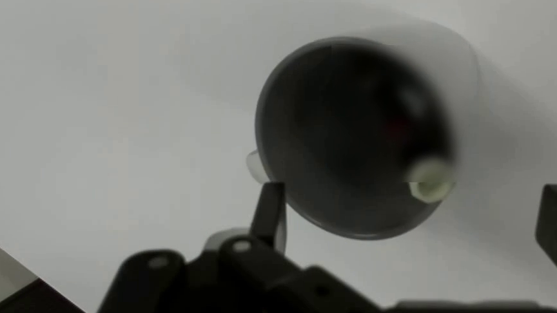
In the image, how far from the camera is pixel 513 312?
0.300 feet

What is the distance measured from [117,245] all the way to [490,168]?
38.0 cm

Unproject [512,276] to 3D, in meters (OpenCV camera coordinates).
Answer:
(0.157, 0.081, 0.305)

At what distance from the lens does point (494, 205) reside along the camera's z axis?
0.965 ft

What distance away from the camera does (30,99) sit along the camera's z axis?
48.9 centimetres

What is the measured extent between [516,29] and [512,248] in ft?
0.464

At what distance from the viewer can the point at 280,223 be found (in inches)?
5.29

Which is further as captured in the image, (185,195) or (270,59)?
(185,195)

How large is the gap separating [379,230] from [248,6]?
8.10 inches

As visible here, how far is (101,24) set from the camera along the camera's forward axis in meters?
0.407

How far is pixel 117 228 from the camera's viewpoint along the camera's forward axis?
0.500 meters

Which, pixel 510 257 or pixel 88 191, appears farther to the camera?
pixel 88 191

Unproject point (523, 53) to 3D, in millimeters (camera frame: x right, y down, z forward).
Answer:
(139, -59, 255)

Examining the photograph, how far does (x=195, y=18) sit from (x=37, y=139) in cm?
25.0

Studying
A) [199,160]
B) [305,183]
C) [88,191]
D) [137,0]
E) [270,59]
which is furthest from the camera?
[88,191]

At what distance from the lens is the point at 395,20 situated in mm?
285

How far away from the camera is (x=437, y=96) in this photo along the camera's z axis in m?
0.160
